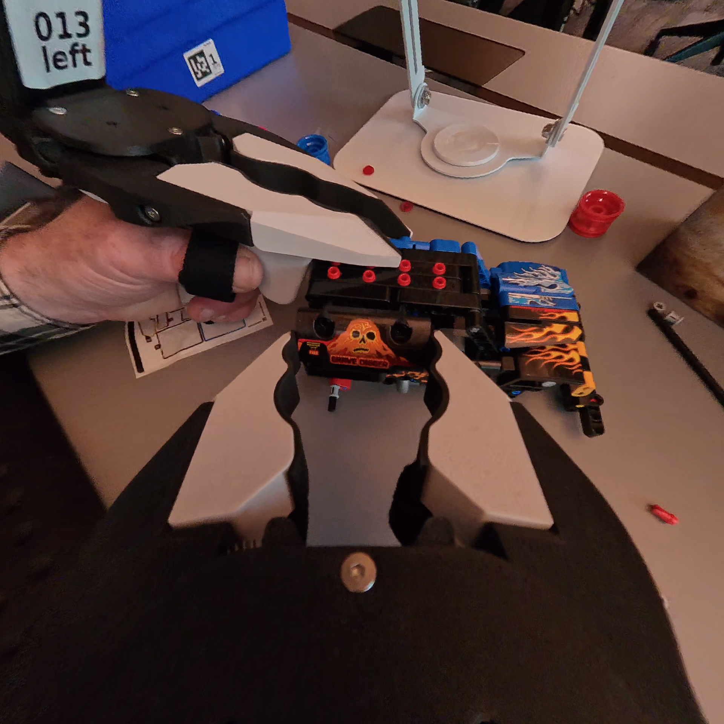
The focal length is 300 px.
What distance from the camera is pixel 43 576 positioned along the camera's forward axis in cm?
15.7

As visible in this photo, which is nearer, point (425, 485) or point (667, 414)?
point (425, 485)

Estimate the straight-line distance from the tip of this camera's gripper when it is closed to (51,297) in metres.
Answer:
0.176

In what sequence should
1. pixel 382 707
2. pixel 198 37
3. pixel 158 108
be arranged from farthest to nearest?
1. pixel 198 37
2. pixel 158 108
3. pixel 382 707

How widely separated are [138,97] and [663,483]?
0.342 m

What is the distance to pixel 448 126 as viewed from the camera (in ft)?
1.025

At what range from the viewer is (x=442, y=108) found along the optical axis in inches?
13.00

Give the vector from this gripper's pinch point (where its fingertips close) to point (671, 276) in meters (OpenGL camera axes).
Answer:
(0.219, 0.046, -0.063)

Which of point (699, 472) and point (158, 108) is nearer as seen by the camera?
point (158, 108)

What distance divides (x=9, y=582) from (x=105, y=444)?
0.249ft

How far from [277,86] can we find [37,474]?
46.6 centimetres

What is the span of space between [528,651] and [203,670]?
4.4 centimetres

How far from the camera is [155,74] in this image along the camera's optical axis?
327 mm

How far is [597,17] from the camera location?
1.268 metres

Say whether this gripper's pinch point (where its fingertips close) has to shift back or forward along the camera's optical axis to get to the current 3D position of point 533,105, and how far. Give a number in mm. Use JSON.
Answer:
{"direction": "forward", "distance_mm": 176}

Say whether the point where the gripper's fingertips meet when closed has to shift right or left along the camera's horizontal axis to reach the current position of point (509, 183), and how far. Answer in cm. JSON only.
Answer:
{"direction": "right", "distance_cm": 13.4}

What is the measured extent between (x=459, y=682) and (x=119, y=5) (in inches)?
19.49

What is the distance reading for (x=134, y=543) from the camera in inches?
2.22

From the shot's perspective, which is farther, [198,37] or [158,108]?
[198,37]

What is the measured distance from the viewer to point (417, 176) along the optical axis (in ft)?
0.950

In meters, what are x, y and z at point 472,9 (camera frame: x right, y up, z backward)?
(0.157, 0.499, -0.430)

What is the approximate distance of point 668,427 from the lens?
18.4 centimetres

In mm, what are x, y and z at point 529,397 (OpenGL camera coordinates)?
(110, -23, -198)

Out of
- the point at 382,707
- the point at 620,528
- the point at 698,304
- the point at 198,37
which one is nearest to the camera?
the point at 382,707

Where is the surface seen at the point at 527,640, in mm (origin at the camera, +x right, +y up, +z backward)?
(23, -39, -43)

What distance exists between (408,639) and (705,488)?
227mm

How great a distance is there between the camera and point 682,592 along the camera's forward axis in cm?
15.2
